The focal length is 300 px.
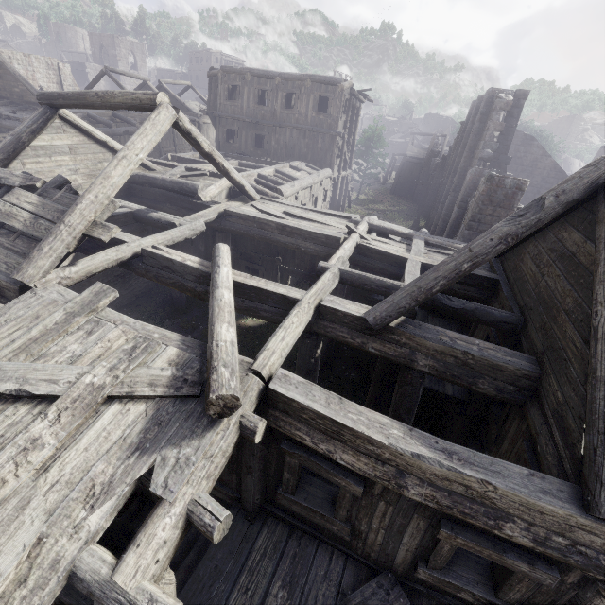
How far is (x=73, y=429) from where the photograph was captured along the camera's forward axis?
3596 millimetres

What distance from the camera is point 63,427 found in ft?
11.7

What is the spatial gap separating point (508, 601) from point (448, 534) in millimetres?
1476

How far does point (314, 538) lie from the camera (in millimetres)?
5426

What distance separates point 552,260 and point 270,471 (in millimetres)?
6877

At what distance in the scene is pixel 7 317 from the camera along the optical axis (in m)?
4.94

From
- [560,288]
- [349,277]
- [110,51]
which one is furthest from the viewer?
[110,51]

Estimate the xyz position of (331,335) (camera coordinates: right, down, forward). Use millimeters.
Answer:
(614, 694, 6438)

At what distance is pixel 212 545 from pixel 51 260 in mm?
5937

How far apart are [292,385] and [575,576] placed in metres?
4.07

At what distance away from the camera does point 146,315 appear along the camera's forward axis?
45.1 feet

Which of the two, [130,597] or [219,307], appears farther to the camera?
[219,307]

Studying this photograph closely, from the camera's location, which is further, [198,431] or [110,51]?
[110,51]

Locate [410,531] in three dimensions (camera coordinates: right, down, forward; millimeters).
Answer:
(1592, 3372, 4449)

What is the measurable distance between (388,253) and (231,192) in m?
7.58

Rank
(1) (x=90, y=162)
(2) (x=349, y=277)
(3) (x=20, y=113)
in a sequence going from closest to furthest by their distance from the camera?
1. (2) (x=349, y=277)
2. (1) (x=90, y=162)
3. (3) (x=20, y=113)

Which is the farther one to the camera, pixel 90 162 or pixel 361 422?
pixel 90 162

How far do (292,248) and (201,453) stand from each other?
7.77 meters

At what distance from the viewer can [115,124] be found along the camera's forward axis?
23406 millimetres

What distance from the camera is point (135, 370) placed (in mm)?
4246

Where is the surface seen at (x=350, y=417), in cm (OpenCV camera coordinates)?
(64, 154, 406)

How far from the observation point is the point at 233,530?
5.36m

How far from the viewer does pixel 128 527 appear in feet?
11.3
